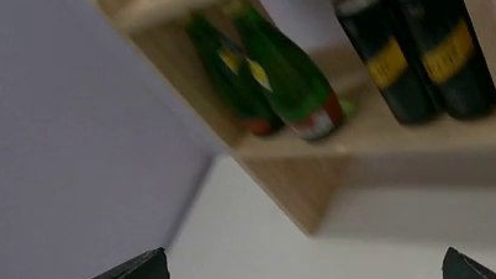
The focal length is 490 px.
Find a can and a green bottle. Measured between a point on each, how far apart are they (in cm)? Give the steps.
Can: at (365, 10), depth ~ 39.8 cm
Green bottle: at (300, 94), depth ~ 51.5 cm
Difference across the image ~ 7.3 cm
Depth difference = 51.5 - 39.8 = 11.7 cm
Total distance = sqrt(difference across the image**2 + depth difference**2) = sqrt(7.3**2 + 11.7**2) = 13.8 cm
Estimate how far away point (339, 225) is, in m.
0.773
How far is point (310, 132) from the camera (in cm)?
55.0
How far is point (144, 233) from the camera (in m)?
0.956
